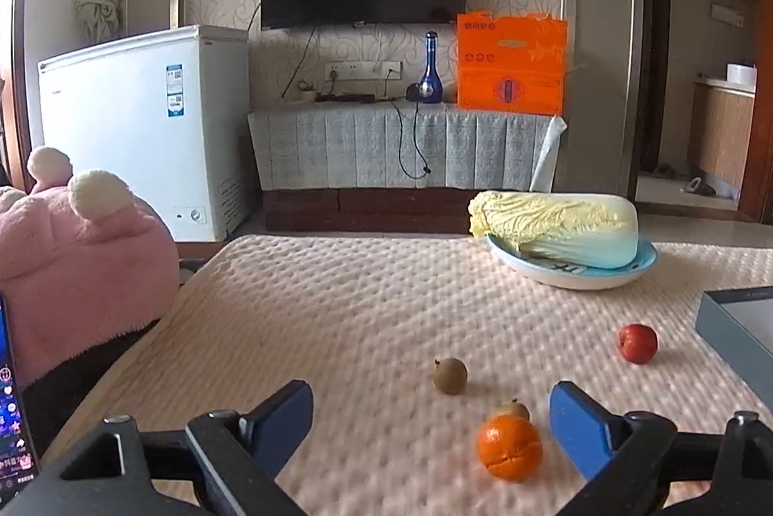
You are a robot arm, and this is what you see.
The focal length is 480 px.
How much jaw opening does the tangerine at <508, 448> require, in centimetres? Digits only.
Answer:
4
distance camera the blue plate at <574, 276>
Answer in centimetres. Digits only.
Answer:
47
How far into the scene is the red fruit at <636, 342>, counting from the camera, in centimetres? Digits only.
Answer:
37
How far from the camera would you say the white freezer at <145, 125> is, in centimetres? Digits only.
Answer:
149
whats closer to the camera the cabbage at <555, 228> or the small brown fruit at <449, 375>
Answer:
small brown fruit
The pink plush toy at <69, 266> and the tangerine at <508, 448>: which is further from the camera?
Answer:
pink plush toy
